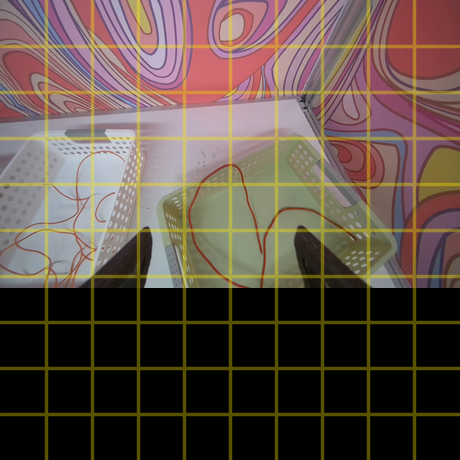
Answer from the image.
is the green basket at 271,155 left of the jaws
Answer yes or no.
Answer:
no
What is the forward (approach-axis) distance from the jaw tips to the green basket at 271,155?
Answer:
22.7 cm
